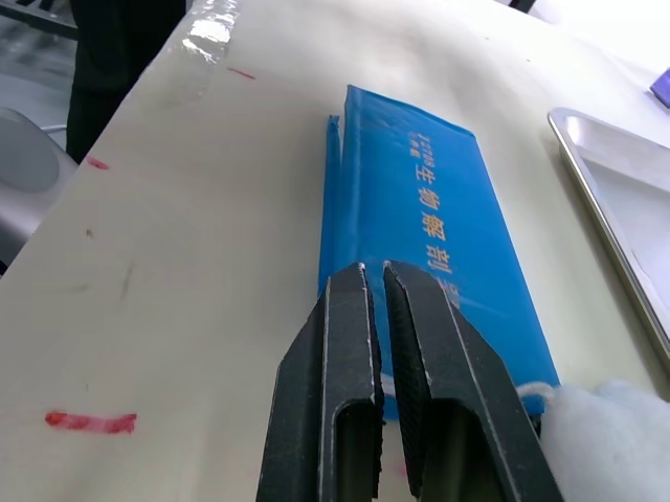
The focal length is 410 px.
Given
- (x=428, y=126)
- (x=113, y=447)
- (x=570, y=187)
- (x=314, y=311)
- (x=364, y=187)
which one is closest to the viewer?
(x=314, y=311)

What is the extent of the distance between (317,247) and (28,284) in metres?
0.097

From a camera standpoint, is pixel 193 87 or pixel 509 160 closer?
pixel 193 87

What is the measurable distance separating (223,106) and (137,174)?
7.0cm

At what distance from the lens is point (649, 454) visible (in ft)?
0.324

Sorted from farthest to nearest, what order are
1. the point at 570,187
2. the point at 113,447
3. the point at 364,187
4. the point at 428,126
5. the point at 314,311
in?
the point at 570,187 > the point at 428,126 > the point at 364,187 > the point at 113,447 > the point at 314,311

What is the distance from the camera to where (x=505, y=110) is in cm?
34.9

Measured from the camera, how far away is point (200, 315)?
132 mm

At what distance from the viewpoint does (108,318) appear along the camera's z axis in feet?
0.396

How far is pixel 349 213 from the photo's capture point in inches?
6.16

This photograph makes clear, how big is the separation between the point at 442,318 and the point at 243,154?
0.481 feet

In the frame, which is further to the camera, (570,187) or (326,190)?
(570,187)

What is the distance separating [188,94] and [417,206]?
13.0 centimetres

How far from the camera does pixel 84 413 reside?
0.103 metres

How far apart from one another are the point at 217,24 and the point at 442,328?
0.901 feet

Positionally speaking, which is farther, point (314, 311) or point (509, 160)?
point (509, 160)

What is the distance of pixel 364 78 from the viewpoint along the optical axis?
292 mm

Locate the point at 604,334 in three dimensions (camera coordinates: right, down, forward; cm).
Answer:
(13.0, 4.2, 19.3)

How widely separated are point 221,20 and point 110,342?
0.242 m

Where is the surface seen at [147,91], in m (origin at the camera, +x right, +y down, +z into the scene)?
(-0.090, -0.075, 0.197)

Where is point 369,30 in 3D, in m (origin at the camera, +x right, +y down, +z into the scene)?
(0.031, -0.192, 0.361)

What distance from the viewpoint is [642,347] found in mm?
198

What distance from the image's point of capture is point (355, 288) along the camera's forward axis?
79mm
